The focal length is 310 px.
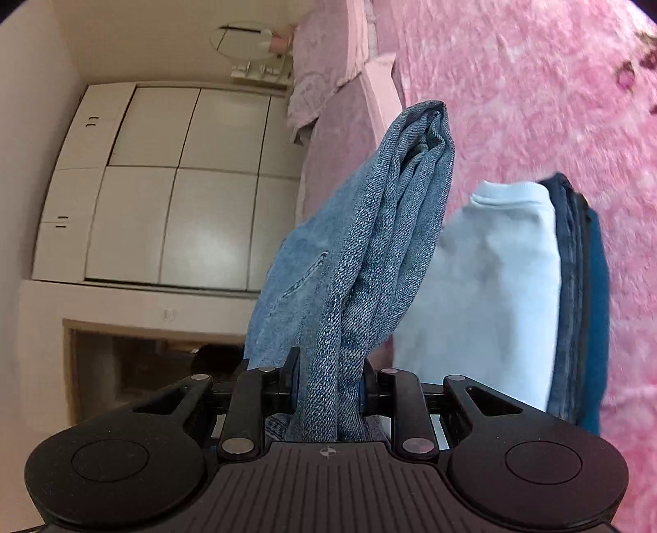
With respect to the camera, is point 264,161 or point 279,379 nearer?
point 279,379

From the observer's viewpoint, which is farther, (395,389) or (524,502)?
(395,389)

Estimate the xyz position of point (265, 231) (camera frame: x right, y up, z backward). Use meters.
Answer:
(-0.456, 0.377, -2.135)

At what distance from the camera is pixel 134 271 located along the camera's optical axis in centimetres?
179.9

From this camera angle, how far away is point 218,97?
2.030m

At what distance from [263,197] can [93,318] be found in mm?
1520

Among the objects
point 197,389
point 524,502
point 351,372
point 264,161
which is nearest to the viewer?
point 524,502

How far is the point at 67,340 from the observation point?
160.3 cm

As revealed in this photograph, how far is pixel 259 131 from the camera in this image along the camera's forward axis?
2141mm

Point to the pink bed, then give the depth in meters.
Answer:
(513, 90), 0.368 meters

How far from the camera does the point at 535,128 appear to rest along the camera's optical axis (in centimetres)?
34.2

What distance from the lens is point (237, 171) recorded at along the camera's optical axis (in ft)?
6.805

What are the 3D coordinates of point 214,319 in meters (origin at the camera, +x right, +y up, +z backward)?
(-0.764, -0.232, -1.945)

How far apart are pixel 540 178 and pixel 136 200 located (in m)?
2.275

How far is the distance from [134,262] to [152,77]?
5.171ft

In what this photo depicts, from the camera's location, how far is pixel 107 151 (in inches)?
69.10

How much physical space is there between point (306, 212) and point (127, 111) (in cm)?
214.0

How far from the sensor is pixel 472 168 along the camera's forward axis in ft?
1.623
